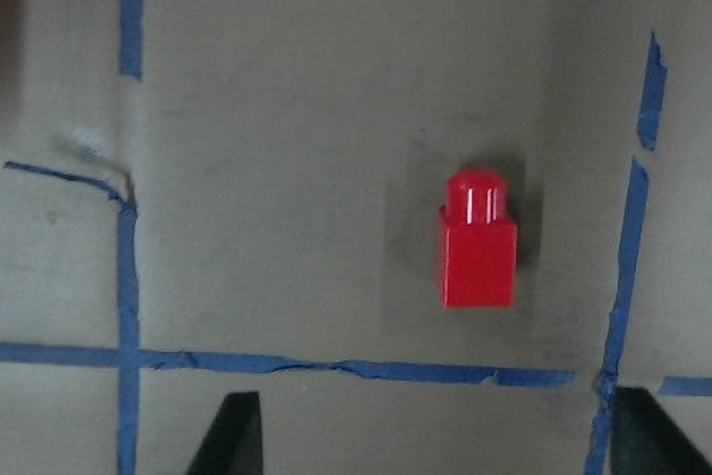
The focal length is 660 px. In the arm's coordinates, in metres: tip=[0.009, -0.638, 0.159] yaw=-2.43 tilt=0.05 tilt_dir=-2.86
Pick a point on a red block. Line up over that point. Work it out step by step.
Red block: at (478, 232)
Going straight down, the gripper lands at: (395, 249)
Error right in the picture ≈ 0.034 m
Error up in the picture ≈ 0.015 m
Picture right, in the arm's axes = (cos(yaw), sin(yaw)) = (cos(-2.43), sin(-2.43)) = (-0.757, -0.653)
Picture up, in the arm's axes = (-sin(yaw), cos(yaw)) = (0.653, -0.757)
Move = error right × picture right + error up × picture up = 0.034 × (-0.757, -0.653) + 0.015 × (0.653, -0.757) = (-0.016, -0.034) m
Target = tip + move = (0.009, -0.638) + (-0.016, -0.034) = (-0.007, -0.672) m
Distance to move = √((-0.016)² + (-0.034)²) = 0.038 m
Lined up before the move (within 0.02 m)? 0.038 ≥ 0.02, so no
